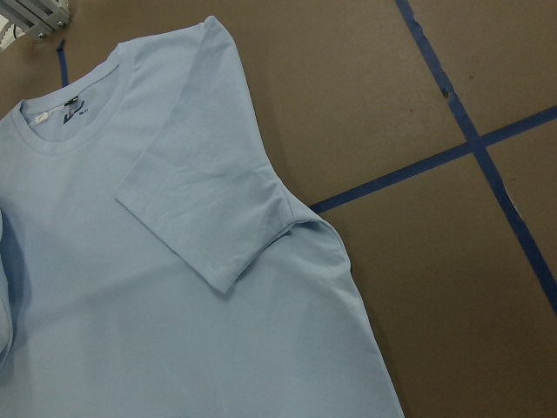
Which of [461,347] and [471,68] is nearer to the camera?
[461,347]

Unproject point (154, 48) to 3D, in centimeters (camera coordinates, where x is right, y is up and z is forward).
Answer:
(-14.9, 18.9, 47.8)

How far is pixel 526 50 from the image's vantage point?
1.096 ft

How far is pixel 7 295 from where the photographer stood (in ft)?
1.50

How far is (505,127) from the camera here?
1.066ft

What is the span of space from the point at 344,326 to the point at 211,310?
122mm

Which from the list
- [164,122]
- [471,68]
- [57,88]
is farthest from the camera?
[57,88]

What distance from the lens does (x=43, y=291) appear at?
1.447 ft

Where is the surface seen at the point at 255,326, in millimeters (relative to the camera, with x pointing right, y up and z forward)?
(-21, -105, 353)

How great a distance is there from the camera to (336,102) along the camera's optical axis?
1.252ft

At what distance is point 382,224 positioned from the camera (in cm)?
33.9

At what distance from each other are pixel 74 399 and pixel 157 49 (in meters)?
0.39

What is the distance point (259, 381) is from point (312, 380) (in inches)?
1.79

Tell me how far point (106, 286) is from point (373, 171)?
0.29 meters

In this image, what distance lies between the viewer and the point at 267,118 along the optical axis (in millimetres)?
403

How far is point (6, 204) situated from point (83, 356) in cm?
22.9

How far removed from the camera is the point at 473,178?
32.3 centimetres

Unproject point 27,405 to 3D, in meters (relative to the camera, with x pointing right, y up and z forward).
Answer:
(-0.259, -0.203, 0.411)

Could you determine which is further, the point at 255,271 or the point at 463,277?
the point at 255,271

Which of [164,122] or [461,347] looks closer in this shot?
[461,347]

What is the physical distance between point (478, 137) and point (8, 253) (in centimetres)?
51.7

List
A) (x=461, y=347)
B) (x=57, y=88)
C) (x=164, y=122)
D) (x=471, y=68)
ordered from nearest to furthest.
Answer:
(x=461, y=347) < (x=471, y=68) < (x=164, y=122) < (x=57, y=88)

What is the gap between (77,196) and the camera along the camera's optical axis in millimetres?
461
